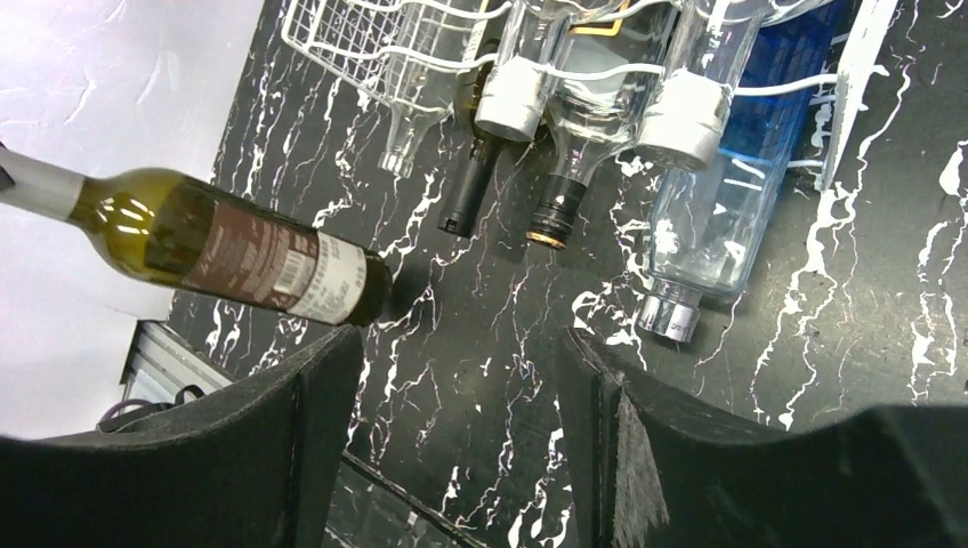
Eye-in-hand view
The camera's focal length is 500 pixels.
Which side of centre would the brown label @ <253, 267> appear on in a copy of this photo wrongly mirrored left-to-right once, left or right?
Right.
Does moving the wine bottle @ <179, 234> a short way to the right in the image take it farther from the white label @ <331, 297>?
No.
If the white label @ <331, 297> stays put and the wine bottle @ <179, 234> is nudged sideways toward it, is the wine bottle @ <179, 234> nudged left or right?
Right.
